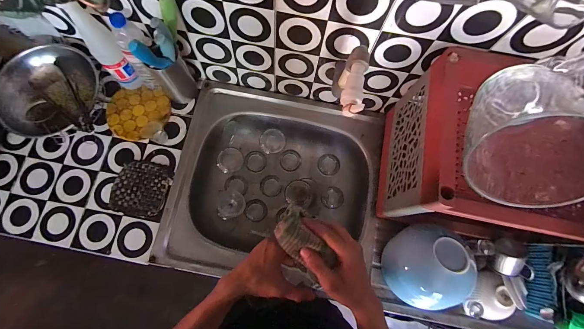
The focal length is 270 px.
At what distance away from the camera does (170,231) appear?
64.8 centimetres

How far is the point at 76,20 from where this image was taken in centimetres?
57.0

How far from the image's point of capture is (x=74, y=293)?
4.417 feet

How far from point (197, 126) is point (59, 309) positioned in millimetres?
1371

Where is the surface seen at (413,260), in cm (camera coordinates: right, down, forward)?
(26.4, 21.0, 59.4)

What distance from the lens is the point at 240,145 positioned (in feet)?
2.689

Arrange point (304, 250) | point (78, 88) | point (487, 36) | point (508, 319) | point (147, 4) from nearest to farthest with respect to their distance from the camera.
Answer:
point (304, 250), point (487, 36), point (147, 4), point (508, 319), point (78, 88)

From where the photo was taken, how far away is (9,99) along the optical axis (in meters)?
0.636

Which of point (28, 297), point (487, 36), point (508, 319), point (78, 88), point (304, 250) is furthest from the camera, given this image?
point (28, 297)

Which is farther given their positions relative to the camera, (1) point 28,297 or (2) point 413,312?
(1) point 28,297

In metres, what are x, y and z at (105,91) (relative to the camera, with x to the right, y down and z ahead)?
(-0.519, -0.202, 0.734)

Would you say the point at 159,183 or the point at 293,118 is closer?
the point at 159,183

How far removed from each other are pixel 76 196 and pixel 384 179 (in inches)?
30.51

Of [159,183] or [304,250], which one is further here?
[159,183]

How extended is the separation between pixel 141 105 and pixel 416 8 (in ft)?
2.263

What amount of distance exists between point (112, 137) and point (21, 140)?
23.2 centimetres

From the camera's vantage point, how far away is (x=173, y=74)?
69.3 centimetres

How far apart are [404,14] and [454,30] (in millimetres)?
90

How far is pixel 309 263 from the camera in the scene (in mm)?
378

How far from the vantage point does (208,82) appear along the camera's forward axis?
764mm

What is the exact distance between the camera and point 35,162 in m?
0.679

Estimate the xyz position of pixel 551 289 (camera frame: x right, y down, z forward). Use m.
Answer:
(0.551, 0.267, 0.588)

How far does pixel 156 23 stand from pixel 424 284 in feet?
2.504
